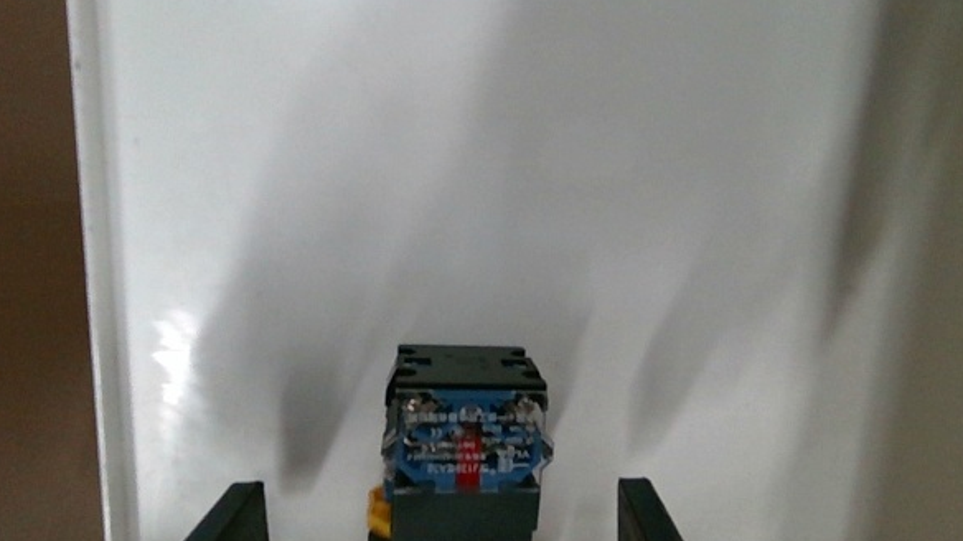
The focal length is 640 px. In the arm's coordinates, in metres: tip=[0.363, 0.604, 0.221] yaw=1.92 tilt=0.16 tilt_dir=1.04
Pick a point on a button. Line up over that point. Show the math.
Button: at (460, 449)
Going straight down, the gripper lands at: (441, 493)
Offset right in the picture ≈ 0.006 m
Offset up in the picture ≈ 0.013 m
Picture right, in the arm's axes = (cos(yaw), sin(yaw)) = (cos(1.92), sin(1.92)) = (-0.342, 0.940)
Picture up, in the arm's axes = (-sin(yaw), cos(yaw)) = (-0.940, -0.342)
Move = offset right × picture right + offset up × picture up = 0.006 × (-0.342, 0.940) + 0.013 × (-0.940, -0.342) = (-0.014, 0.001) m
New position = tip + move = (0.363, 0.604) + (-0.014, 0.001) = (0.349, 0.605) m
Length of the move = √((-0.014)² + 0.001²) = 0.014 m
Lined up to begin with (within 0.02 m)? 0.014 < 0.02, so yes
